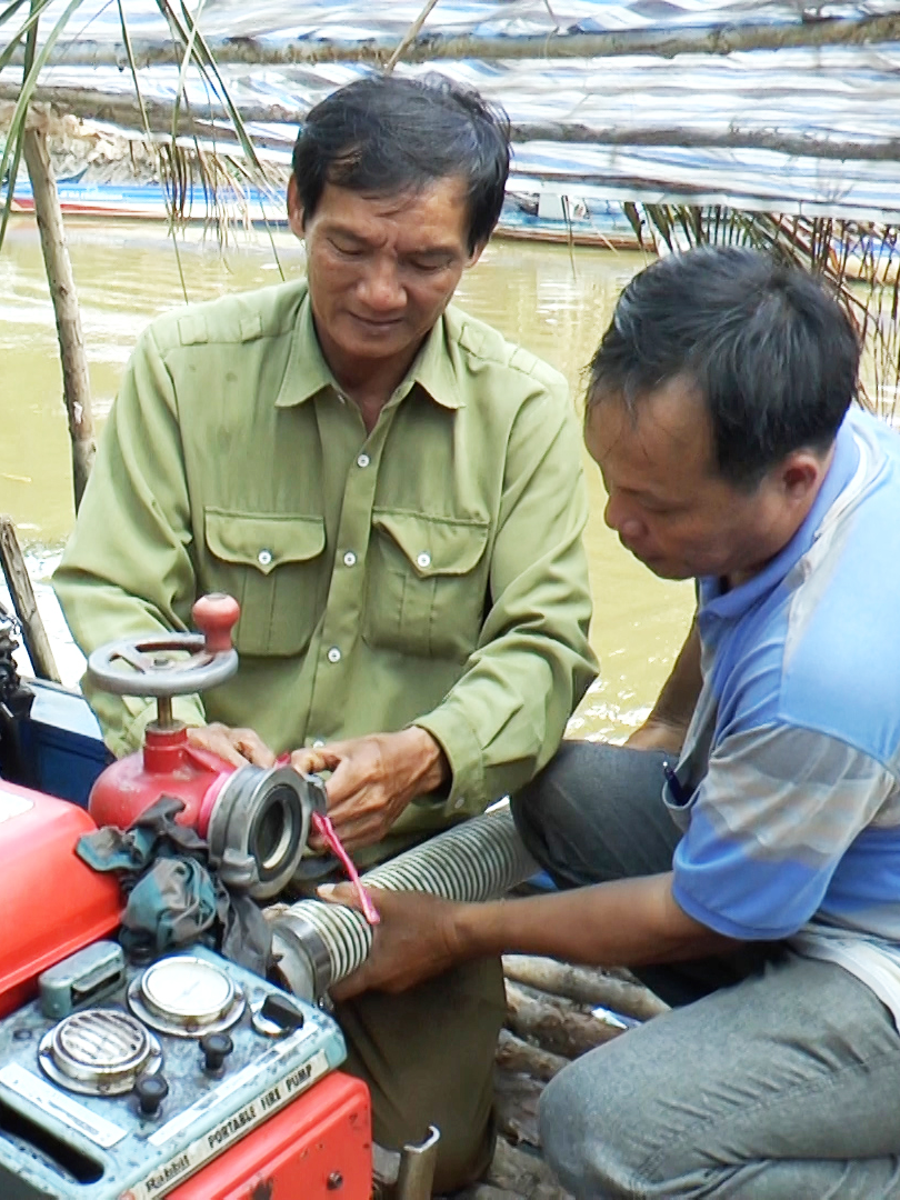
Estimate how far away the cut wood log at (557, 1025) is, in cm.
278.9
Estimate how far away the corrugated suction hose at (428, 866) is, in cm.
214.6
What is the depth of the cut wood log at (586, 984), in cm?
285.7
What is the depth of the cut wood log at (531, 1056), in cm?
272.9
